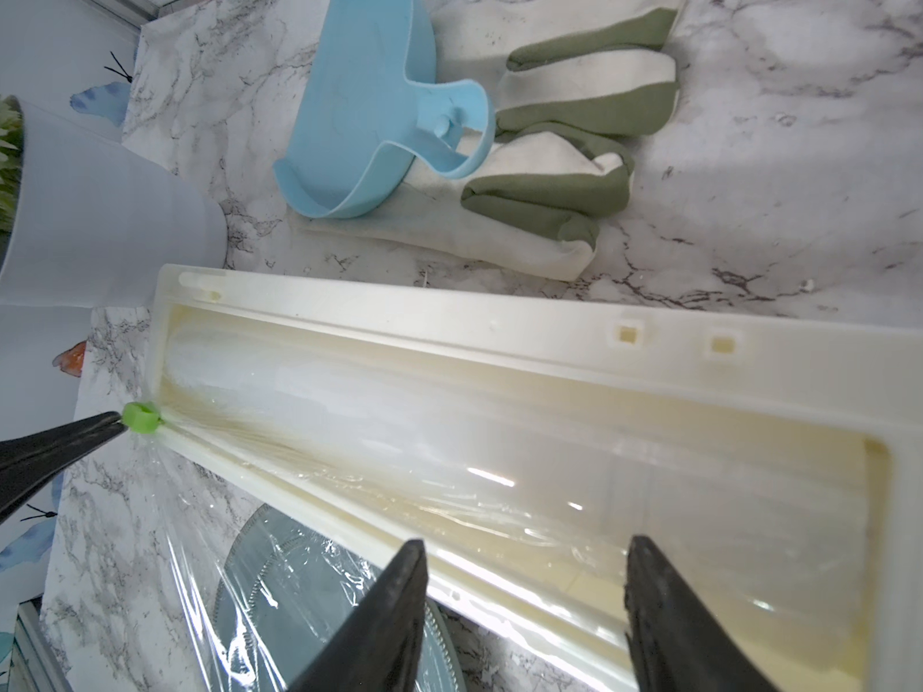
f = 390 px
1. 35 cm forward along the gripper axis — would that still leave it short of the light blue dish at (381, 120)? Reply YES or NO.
NO
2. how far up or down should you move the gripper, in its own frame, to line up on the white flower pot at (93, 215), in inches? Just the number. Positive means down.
-2
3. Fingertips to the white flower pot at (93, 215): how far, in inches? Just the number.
13
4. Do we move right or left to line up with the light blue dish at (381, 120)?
left
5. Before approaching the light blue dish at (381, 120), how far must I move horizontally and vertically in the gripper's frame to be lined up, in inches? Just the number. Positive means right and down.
-3, -4
